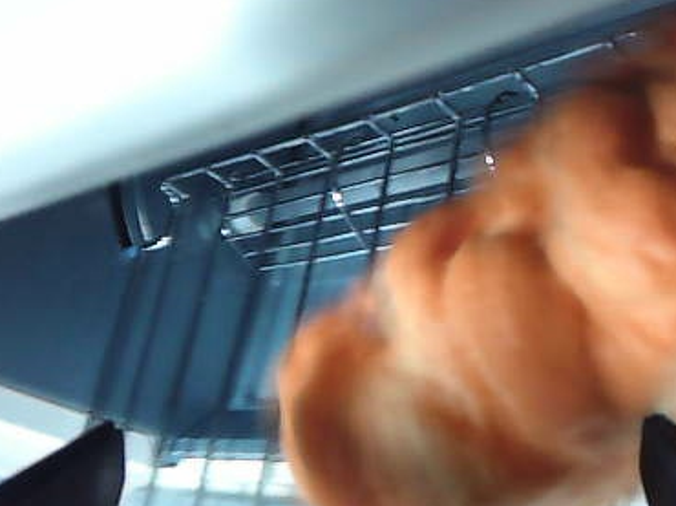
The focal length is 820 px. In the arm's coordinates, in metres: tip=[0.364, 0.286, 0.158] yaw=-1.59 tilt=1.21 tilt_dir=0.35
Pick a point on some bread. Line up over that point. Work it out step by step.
Bread: pixel (605, 307)
Where the gripper would land: (451, 475)
Gap right in the picture ≈ 0.032 m
Gap up in the picture ≈ 0.017 m
Picture right, in the arm's axes = (cos(yaw), sin(yaw)) = (cos(-1.59), sin(-1.59)) = (-0.019, -1.000)
Picture up, in the arm's axes = (-sin(yaw), cos(yaw)) = (1.000, -0.019)
Move = gap right * picture right + gap up * picture up = 0.032 * (-0.019, -1.000) + 0.017 * (1.000, -0.019) = (0.016, -0.032) m
Goal = tip + move = (0.364, 0.286) + (0.016, -0.032) = (0.380, 0.254) m
Distance to move = sqrt(0.016^2 + (-0.032)^2) = 0.036 m
Lined up before the move (within 0.02 m)? 0.036 >= 0.02, so no
